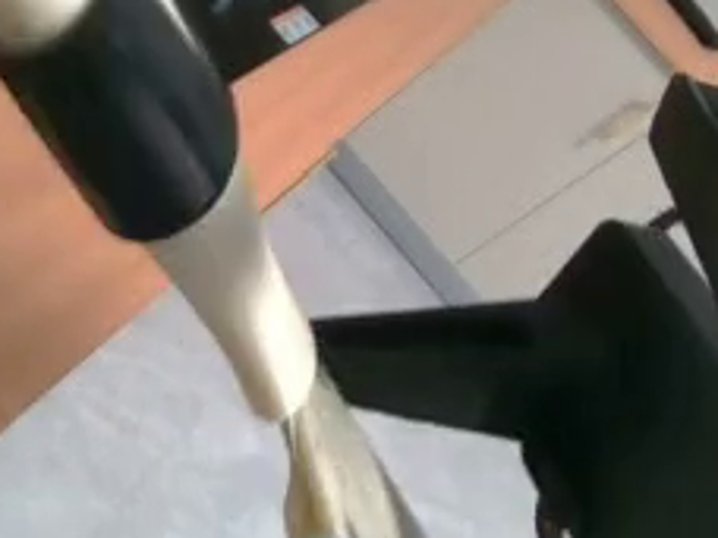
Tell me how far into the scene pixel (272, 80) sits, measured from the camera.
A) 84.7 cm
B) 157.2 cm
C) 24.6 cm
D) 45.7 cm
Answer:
A)
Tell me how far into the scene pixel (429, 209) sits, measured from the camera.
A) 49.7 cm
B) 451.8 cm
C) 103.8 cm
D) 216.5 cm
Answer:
D)
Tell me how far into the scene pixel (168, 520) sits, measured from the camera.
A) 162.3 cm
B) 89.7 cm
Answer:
A)
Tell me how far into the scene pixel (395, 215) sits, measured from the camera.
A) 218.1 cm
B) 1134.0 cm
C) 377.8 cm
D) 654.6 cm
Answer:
A)
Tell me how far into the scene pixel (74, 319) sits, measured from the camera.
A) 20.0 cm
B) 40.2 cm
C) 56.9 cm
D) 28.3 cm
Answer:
C)
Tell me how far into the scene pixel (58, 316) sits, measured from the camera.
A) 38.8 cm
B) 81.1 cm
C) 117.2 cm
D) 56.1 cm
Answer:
D)
